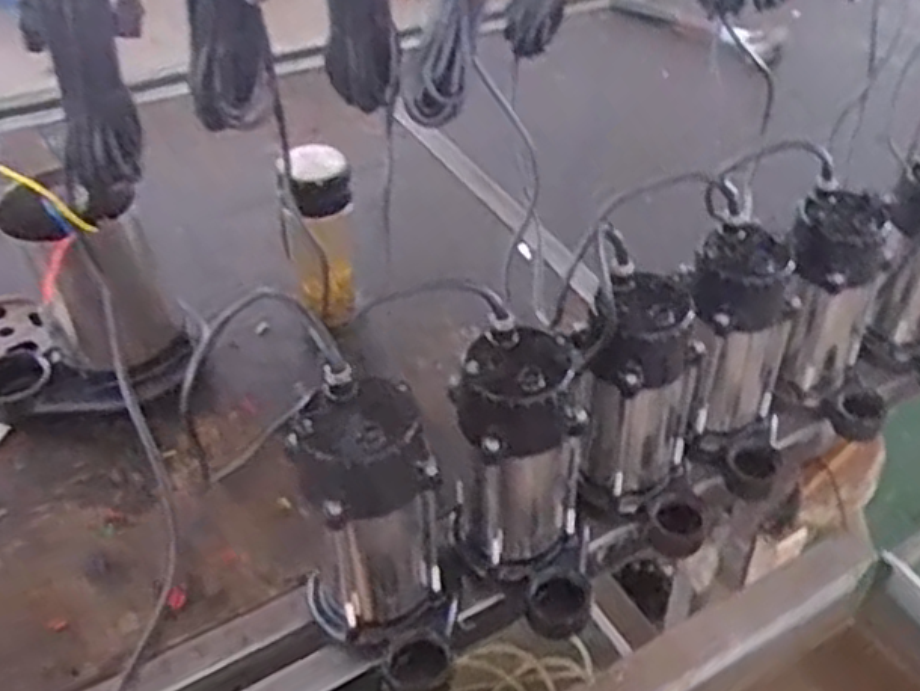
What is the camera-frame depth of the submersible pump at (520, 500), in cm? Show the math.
Edge pixels: (524, 323), (536, 632)
Physical size across the view ≈ 25.5 cm
Size in pixels = √((536 − 524)² + (632 − 323)²) = 309 px
Focal length ≈ 970 px
Depth = focal length × physical size ÷ size in pixels = 970 × 25.5 ÷ 309 = 80.0 cm
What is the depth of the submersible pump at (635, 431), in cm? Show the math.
Edge pixels: (659, 273), (665, 558)
Physical size across the view ≈ 25.4 cm
Size in pixels = √((665 − 659)² + (558 − 273)²) = 285 px
Depth = focal length × physical size ÷ size in pixels = 970 × 25.4 ÷ 285 = 86.4 cm
